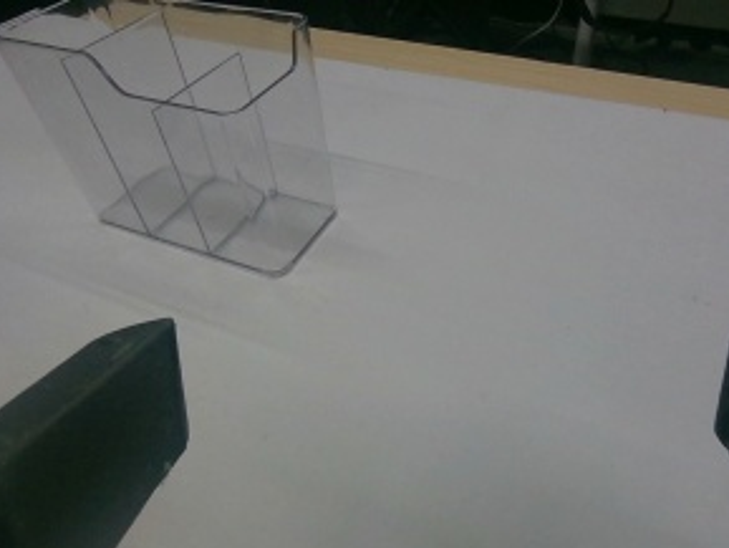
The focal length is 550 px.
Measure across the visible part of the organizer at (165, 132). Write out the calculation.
Physical span ≈ 13.2 cm
Edges: (48, 133), (323, 141)
Apparent span = √((323 − 48)² + (141 − 133)²) = 275 px
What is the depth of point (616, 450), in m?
0.196
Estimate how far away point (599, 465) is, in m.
0.193
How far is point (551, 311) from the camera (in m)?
0.242
